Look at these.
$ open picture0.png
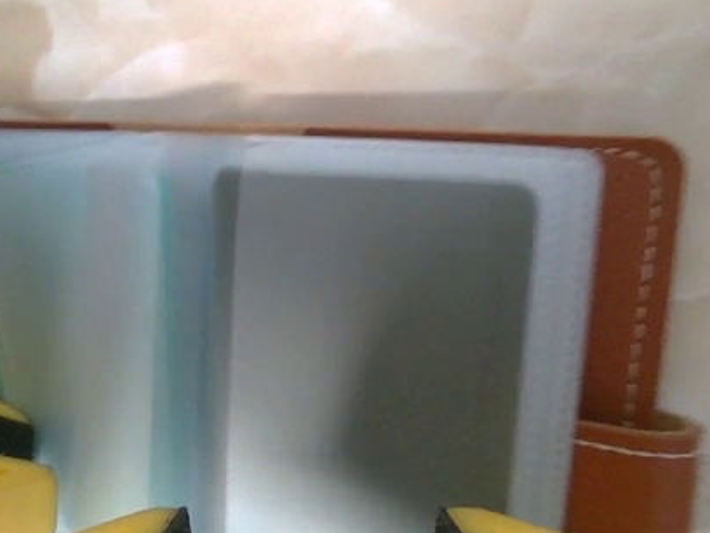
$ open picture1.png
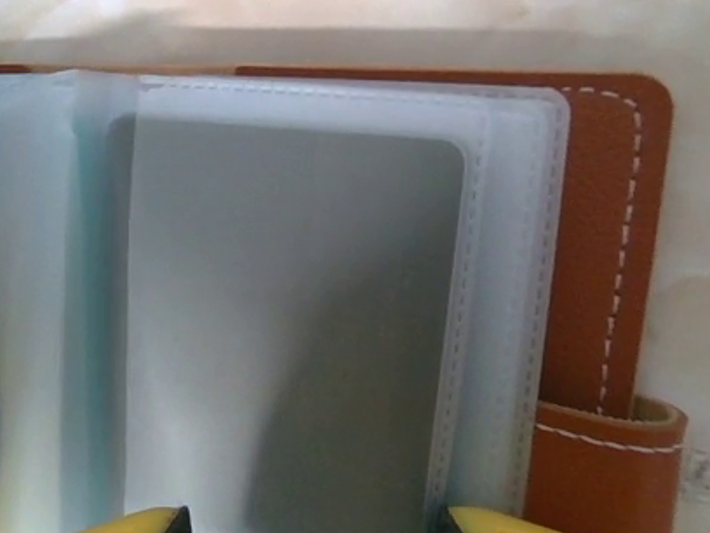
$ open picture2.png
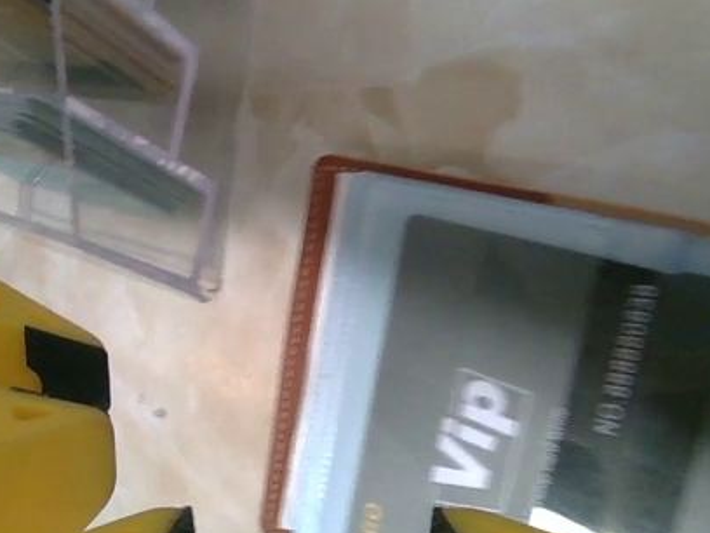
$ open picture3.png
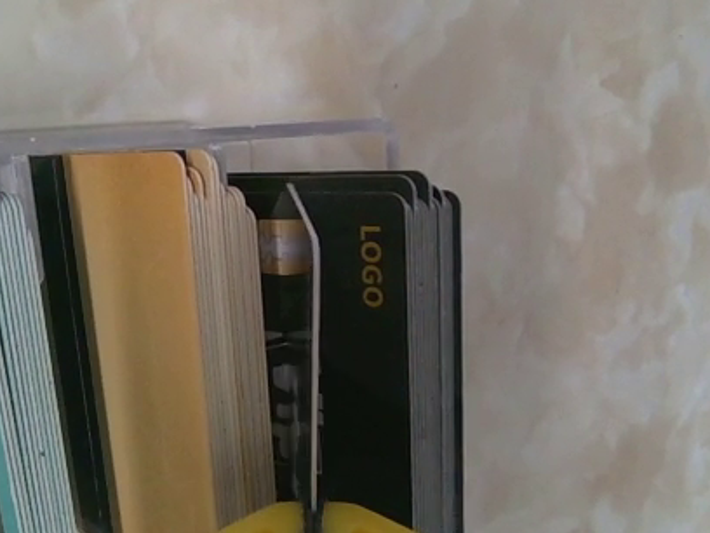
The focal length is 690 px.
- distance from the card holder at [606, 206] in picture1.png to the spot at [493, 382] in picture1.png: 0.025 metres
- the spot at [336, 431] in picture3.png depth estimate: 0.134 metres
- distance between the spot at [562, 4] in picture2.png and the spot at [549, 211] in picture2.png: 0.042 metres
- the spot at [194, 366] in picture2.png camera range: 0.204 metres
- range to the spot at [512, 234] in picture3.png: 0.236 metres
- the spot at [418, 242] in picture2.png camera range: 0.143 metres
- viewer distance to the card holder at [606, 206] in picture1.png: 0.085 metres
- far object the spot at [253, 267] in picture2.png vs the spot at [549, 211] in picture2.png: the spot at [253, 267] in picture2.png
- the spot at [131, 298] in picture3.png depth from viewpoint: 0.121 metres
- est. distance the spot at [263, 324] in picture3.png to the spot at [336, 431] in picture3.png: 0.030 metres
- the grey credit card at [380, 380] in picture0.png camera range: 0.107 metres
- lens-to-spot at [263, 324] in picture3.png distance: 0.119 metres
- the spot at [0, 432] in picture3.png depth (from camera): 0.111 metres
